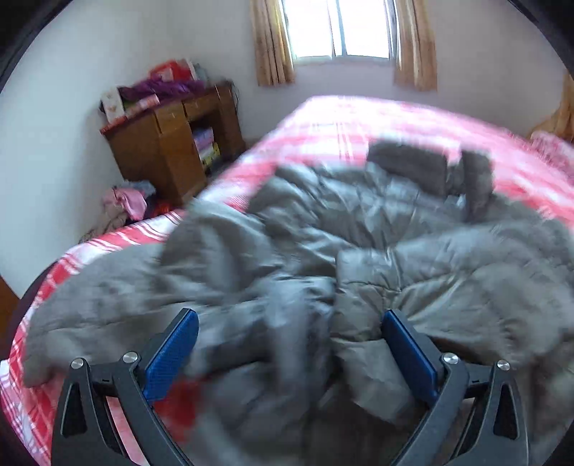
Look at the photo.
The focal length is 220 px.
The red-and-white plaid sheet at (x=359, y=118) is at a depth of 62.3 cm.
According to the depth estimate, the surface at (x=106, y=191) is 109.3 cm from the camera.
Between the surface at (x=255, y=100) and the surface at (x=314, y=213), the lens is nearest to the surface at (x=314, y=213).
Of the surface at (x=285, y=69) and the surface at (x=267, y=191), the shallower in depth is the surface at (x=267, y=191).
